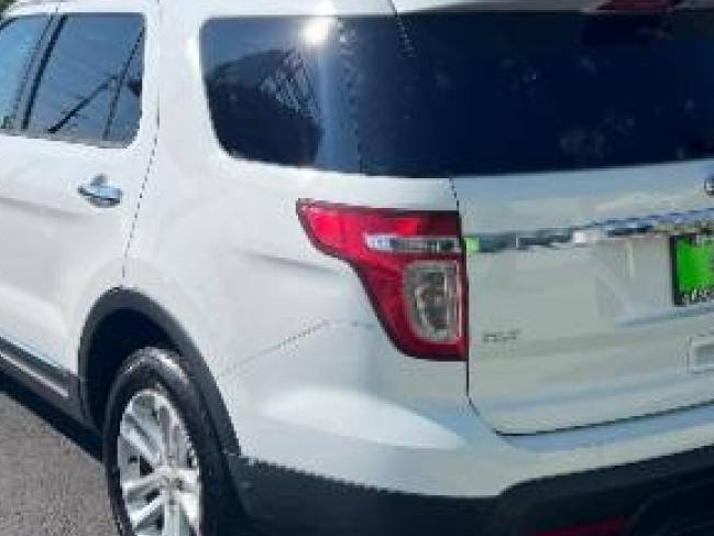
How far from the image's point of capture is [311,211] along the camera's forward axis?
9.03 feet

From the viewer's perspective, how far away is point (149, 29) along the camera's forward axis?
139 inches

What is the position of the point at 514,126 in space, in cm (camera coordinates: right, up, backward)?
(37, 33, -280)

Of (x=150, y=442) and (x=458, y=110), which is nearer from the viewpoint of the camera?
(x=458, y=110)

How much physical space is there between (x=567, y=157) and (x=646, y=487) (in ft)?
2.62

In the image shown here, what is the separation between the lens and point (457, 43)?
9.31ft

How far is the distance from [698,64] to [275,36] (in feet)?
3.66

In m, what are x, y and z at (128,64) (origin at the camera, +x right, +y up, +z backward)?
(-0.70, 0.62, -3.61)

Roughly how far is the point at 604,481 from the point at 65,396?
1.89 meters

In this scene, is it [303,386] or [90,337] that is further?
[90,337]

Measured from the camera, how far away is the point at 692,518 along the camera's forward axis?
3.03 meters

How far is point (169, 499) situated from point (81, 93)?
137 cm

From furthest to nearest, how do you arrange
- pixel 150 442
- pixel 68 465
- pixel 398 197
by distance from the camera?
pixel 68 465 → pixel 150 442 → pixel 398 197

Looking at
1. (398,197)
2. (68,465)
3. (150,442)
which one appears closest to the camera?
(398,197)

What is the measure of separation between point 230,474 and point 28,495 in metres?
1.54

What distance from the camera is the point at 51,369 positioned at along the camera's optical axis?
3.99 meters

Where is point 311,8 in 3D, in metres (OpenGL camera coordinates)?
(-0.11, 0.65, -2.96)

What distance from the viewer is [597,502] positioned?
2814 mm

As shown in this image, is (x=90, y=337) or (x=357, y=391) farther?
(x=90, y=337)

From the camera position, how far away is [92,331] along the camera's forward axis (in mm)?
3596

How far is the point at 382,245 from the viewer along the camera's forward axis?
2.66 meters

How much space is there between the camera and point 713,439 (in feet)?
9.84

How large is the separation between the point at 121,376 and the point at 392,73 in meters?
1.28
